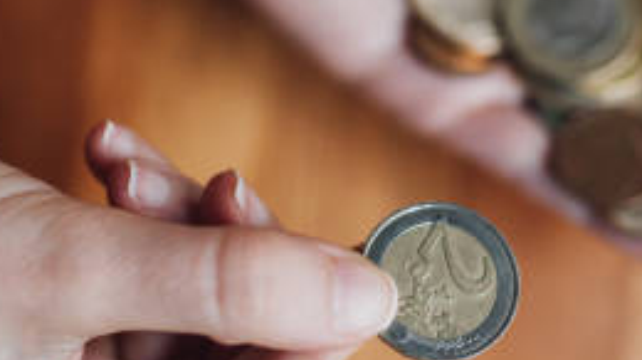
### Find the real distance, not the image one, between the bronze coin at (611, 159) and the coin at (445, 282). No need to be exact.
~8 cm

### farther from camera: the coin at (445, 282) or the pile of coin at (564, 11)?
The pile of coin

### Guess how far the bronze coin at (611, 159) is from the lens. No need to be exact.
~27 cm

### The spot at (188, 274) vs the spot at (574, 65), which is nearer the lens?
The spot at (188, 274)

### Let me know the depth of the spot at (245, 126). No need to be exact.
~29 cm

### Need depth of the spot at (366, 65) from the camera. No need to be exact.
~28 cm

